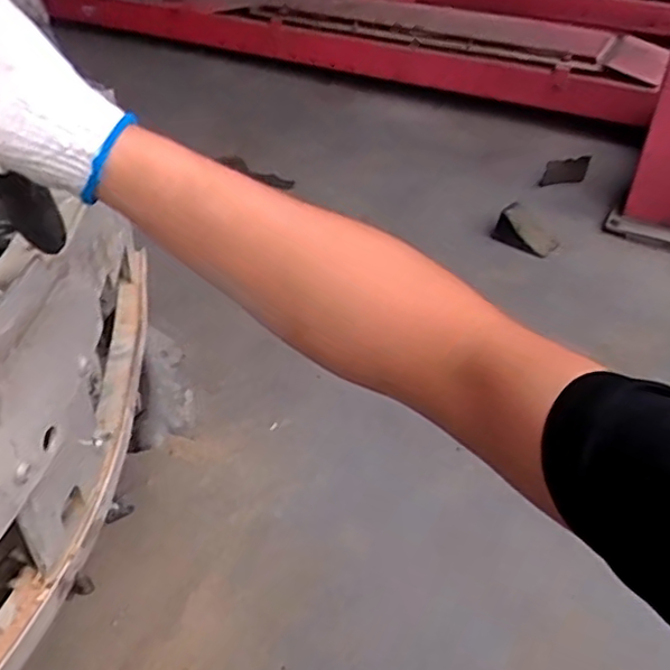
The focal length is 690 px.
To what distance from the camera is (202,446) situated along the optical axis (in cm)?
121.7

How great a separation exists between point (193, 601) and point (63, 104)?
83.8 cm

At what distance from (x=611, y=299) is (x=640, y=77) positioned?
3.518 feet

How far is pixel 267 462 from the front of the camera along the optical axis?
1.195 metres

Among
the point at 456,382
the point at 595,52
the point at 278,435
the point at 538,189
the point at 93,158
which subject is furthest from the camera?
the point at 595,52

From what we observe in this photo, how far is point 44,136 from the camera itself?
32.3 centimetres

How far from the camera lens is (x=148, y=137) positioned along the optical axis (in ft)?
1.141

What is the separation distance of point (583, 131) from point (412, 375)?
227.1 centimetres

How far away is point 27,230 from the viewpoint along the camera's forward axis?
438 mm

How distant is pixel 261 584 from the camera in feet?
3.358

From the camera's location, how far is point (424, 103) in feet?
8.640

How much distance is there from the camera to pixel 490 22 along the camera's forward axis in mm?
2593

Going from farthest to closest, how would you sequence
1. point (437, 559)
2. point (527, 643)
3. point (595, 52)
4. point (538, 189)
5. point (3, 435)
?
point (595, 52) > point (538, 189) > point (437, 559) > point (527, 643) > point (3, 435)

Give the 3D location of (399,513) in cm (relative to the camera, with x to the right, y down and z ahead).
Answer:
(10.2, 28.3, 108.5)

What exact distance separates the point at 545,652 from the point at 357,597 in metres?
0.266

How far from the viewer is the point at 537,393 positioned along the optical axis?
352mm

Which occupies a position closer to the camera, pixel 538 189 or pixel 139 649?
pixel 139 649

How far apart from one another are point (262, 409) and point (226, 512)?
213 mm

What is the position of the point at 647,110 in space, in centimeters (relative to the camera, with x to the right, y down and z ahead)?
(110.1, -79.2, 241.7)

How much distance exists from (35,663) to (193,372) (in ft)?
1.676

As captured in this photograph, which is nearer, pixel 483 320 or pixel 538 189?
pixel 483 320

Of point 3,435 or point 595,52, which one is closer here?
point 3,435

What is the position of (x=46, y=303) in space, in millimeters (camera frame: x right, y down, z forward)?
(-203, -22, 482)
